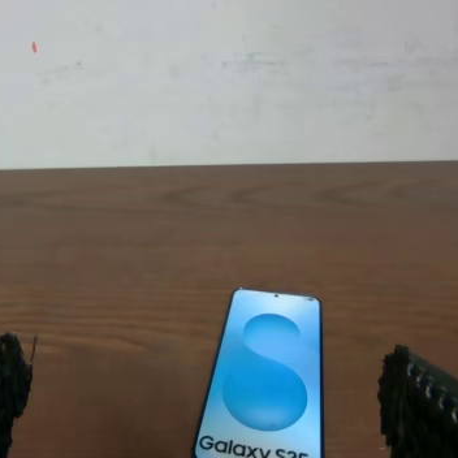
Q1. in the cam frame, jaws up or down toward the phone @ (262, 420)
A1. Down

